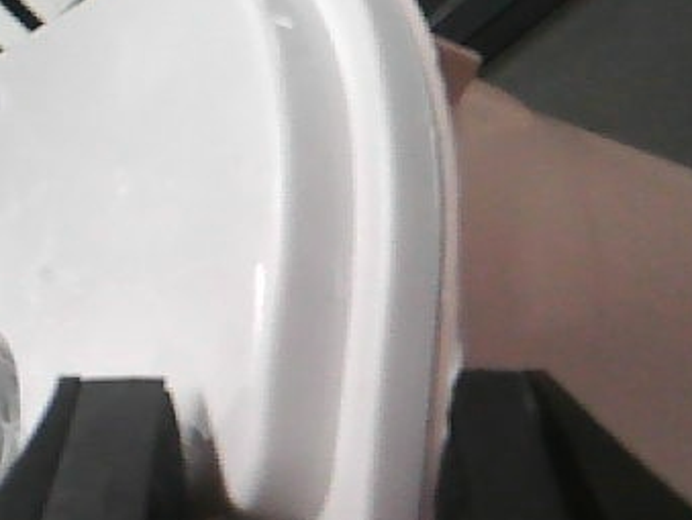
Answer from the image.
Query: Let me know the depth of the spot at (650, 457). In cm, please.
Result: Close to 17.0cm.
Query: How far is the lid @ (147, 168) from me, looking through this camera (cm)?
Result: It's about 14.7cm away.
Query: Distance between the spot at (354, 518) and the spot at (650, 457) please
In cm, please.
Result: Around 8.0cm.
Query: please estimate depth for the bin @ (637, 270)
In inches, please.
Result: The depth is 7.0in.
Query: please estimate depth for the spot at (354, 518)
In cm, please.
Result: Looks like 10.7cm.
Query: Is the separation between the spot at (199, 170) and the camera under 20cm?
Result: Yep
